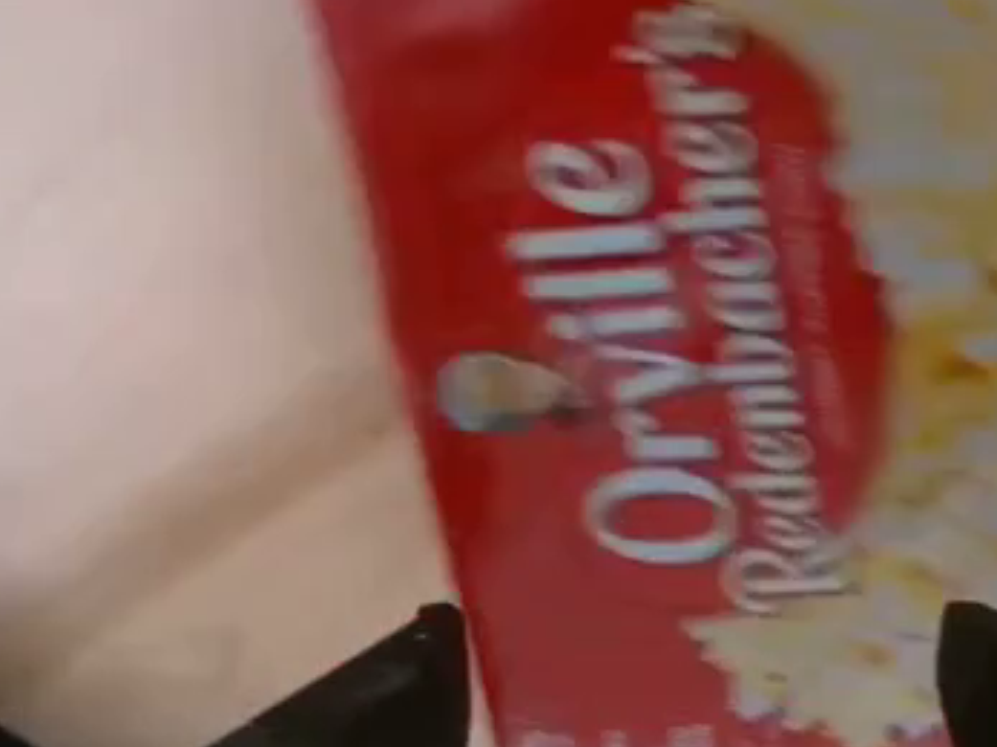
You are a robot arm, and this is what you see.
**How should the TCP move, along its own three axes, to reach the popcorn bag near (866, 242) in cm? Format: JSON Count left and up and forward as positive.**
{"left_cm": -1.5, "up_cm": 4.7, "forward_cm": 0.4}

